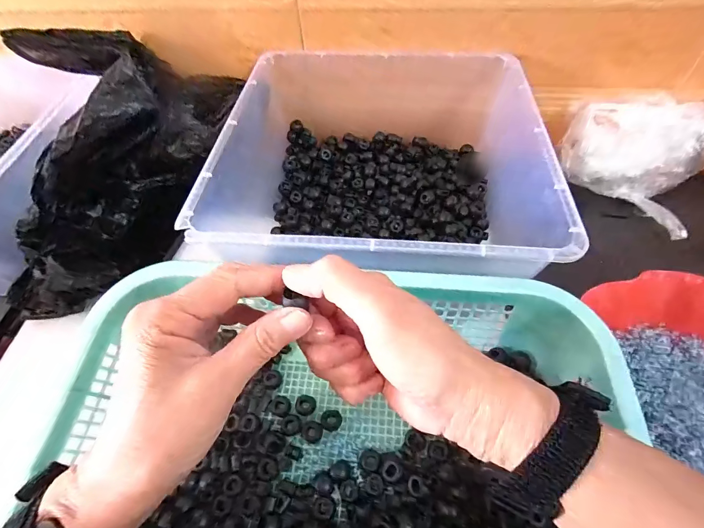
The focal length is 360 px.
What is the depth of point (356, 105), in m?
0.32
